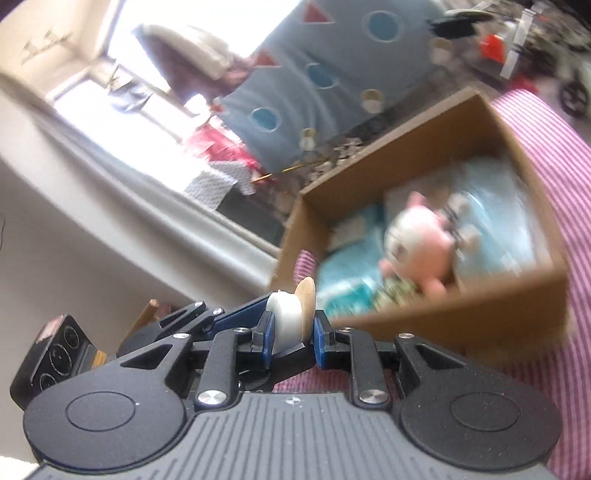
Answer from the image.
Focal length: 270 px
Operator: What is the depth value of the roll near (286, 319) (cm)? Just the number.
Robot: 13.2
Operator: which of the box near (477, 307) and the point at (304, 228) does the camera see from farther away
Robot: point at (304, 228)
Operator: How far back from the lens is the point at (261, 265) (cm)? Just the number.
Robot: 136.0
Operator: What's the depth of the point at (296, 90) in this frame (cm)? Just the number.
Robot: 155.6
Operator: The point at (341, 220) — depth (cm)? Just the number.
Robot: 51.2
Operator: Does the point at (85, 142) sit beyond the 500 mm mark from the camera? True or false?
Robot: true
